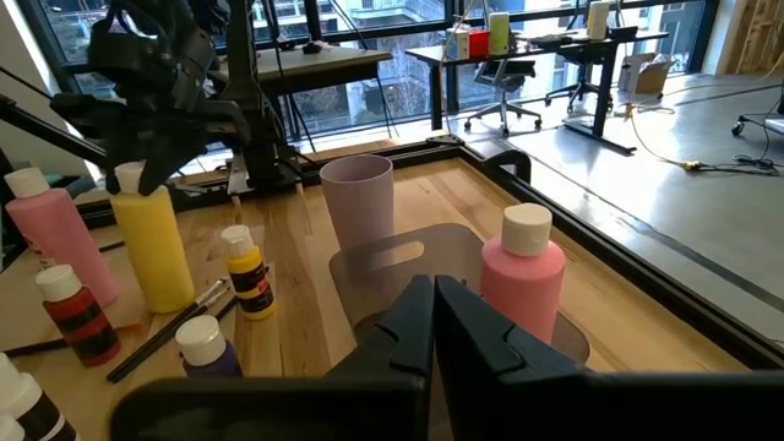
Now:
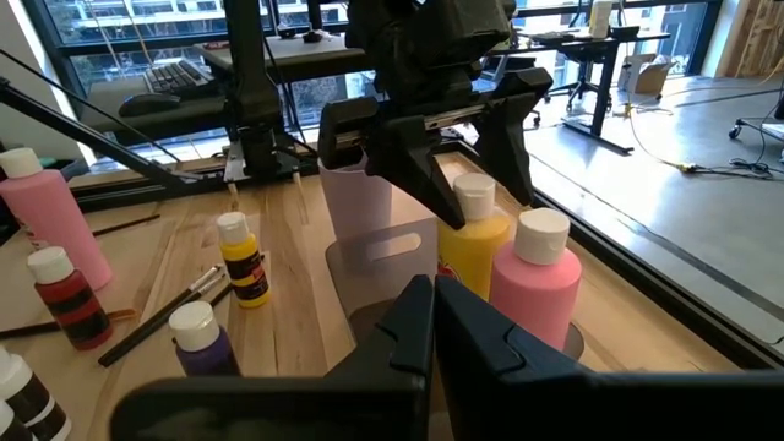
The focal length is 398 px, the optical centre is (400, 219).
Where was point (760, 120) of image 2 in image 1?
[763, 116]
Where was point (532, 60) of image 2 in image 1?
[531, 63]
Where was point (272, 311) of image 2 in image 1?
[278, 323]
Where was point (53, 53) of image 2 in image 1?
[58, 71]
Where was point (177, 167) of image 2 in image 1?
[180, 181]
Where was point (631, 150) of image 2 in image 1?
[634, 149]
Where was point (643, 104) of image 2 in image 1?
[644, 104]
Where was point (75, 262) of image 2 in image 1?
[82, 279]
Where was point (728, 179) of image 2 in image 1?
[732, 176]
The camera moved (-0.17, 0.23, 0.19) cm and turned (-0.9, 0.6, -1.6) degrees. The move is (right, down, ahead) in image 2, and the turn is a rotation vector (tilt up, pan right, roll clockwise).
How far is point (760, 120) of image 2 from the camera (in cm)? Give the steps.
Match in image 1: (763, 116)
Lens distortion: small
With the camera's turn undone = (763, 116) rotated by (0.9, -0.6, 1.6) degrees = (760, 120)
Disparity in x = 760 − 760 = 0 px, too small to triangulate
Estimated depth ≈ 321.5 cm
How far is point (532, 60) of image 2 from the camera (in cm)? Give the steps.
Match in image 1: (531, 63)
Lens distortion: small
With the camera's turn undone = (531, 63) rotated by (0.9, -0.6, 1.6) degrees = (532, 60)
Disparity in x = 532 − 532 = 0 px, too small to triangulate
Estimated depth ≈ 340.4 cm
